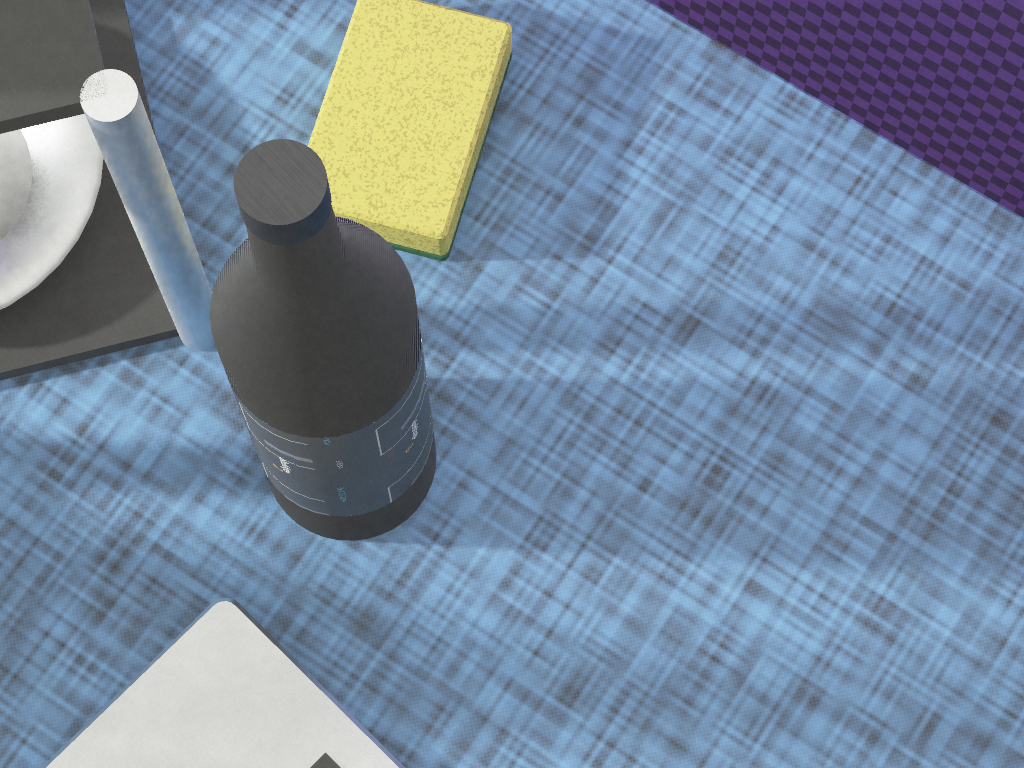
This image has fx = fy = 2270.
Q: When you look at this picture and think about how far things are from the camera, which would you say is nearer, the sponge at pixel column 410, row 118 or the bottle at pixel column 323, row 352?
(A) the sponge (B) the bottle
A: B
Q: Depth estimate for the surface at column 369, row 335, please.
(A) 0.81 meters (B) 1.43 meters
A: A
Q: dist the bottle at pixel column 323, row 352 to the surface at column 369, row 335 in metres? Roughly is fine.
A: 0.02 meters
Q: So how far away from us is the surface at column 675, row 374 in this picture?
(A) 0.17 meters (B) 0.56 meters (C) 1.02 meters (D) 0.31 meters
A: C
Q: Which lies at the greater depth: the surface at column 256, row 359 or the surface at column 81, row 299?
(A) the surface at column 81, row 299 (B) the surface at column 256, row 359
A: A
